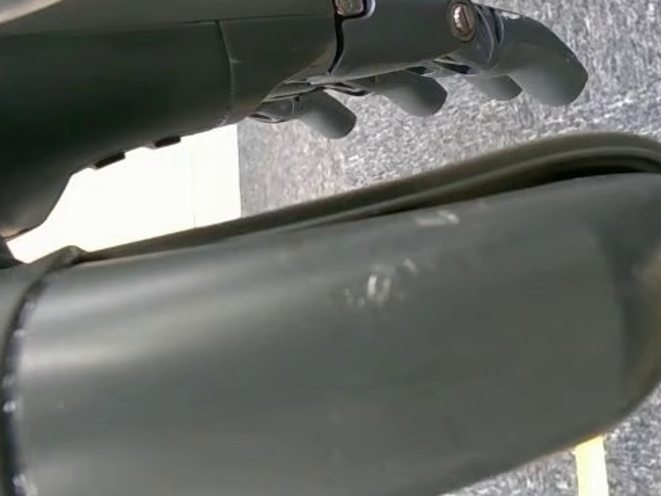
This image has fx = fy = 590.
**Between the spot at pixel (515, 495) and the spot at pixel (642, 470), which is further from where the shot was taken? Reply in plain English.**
Of the two, the spot at pixel (642, 470) and the spot at pixel (515, 495), the farther is the spot at pixel (515, 495).

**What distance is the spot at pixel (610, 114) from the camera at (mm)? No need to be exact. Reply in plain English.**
In camera coordinates, the spot at pixel (610, 114) has a depth of 629 millimetres.

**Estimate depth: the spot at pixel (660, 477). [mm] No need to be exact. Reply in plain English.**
The distance from the camera to the spot at pixel (660, 477) is 598 millimetres.

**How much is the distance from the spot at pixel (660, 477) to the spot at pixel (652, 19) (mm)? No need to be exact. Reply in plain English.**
The distance from the spot at pixel (660, 477) to the spot at pixel (652, 19) is 495 millimetres.

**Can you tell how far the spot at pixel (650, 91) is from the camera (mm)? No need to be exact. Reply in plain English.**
The depth of the spot at pixel (650, 91) is 586 millimetres.

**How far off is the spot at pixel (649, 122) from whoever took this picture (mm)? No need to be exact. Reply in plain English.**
The spot at pixel (649, 122) appears at a camera distance of 590 millimetres.

